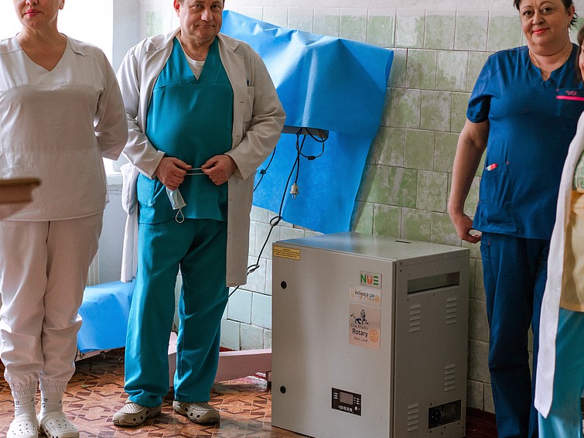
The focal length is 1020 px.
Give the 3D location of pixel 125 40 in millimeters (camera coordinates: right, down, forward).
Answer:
(-863, -927, 5333)

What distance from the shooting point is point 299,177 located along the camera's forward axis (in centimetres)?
450

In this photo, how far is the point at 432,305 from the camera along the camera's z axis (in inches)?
149

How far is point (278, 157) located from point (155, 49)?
84 cm

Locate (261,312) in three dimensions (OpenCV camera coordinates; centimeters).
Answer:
(-14, 45, 489)

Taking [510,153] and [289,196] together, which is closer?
[510,153]

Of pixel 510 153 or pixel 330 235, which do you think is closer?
pixel 510 153

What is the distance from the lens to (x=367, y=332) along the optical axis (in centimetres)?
371

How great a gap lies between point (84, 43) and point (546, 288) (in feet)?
6.34

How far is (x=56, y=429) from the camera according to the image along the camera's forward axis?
3839 mm

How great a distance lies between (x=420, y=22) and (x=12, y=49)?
62.1 inches

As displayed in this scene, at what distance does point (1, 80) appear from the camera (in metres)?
3.60

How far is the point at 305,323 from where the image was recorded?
3.92 m

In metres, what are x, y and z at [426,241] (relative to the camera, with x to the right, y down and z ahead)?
(0.55, 0.09, 4.16)

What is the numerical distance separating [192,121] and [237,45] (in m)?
0.37

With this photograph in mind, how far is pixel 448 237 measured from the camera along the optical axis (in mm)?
4054

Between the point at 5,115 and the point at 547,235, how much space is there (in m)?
1.92

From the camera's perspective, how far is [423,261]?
3.73m

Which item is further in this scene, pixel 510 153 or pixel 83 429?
pixel 83 429

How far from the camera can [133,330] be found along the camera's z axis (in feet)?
13.3

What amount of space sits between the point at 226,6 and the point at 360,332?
76.6 inches
